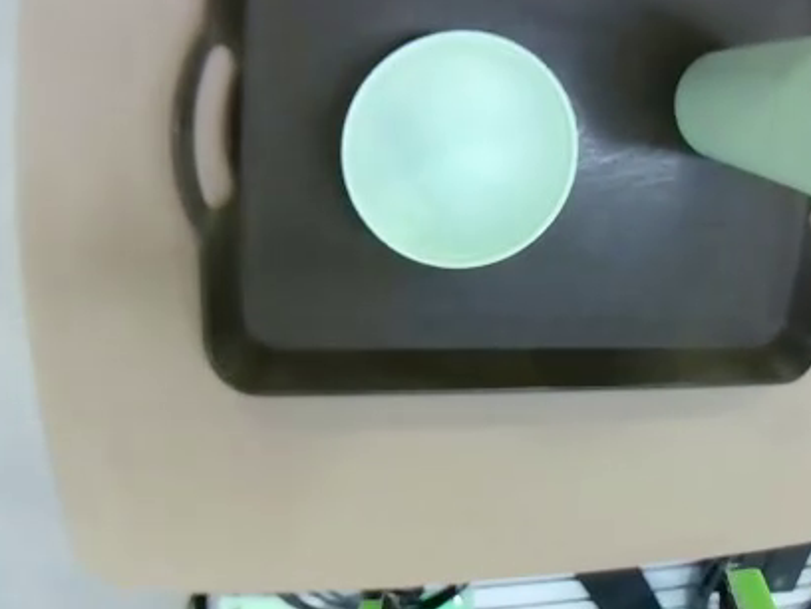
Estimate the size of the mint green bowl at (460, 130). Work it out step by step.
True size ≈ 12.6 cm
Opposite edges: (460, 30), (460, 267)
Size in the image = 267 − 30 = 237 px
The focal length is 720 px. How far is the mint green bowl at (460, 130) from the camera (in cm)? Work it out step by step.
Distance = focal length × true size / size in the image = 720 × 12.6 / 237 = 38.3 cm
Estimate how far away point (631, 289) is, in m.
0.480
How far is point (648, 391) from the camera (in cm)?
52.3
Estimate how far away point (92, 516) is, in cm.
40.6
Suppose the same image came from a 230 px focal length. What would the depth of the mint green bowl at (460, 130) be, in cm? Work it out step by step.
Distance = focal length × true size / size in the image = 230 × 12.6 / 237 = 12.2 cm
